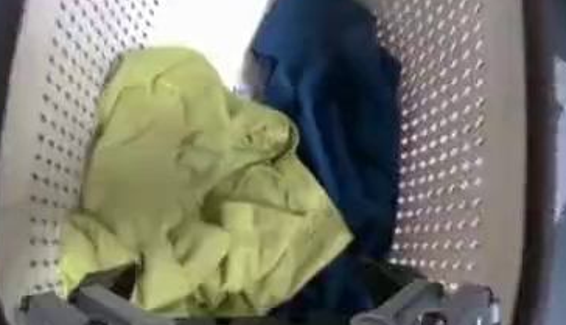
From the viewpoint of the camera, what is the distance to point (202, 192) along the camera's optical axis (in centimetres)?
32.8

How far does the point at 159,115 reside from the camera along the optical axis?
0.337 metres

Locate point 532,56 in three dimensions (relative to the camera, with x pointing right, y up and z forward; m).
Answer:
(0.108, 0.046, 0.235)

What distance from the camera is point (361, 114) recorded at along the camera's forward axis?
1.206 ft

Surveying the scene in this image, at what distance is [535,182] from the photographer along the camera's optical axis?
23.0 cm

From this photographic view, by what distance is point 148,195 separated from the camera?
1.047 feet

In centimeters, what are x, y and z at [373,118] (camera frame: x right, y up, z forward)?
(6.2, 3.1, 36.6)

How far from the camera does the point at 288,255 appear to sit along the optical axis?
0.321 metres

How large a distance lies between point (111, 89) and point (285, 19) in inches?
5.48

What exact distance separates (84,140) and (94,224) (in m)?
0.055

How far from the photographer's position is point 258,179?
329mm

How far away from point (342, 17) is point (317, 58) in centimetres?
3.6

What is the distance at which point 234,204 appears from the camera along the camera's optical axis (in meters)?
0.317

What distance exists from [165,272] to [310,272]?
0.088m
